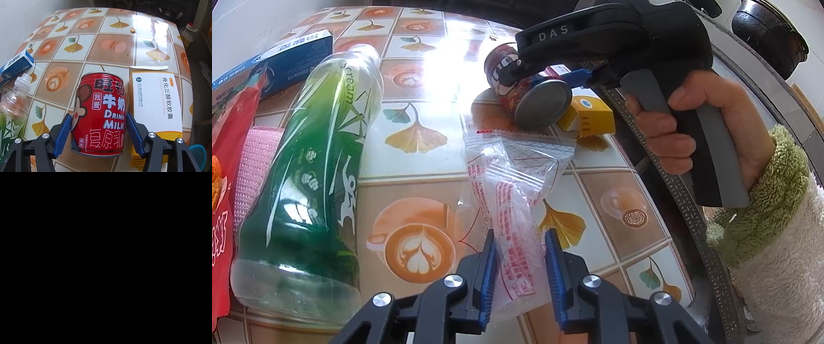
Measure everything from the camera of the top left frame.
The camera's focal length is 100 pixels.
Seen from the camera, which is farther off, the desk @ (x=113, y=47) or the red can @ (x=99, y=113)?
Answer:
The desk.
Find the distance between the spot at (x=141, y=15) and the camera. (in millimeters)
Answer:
261mm.
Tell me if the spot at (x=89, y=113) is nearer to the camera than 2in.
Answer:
No.
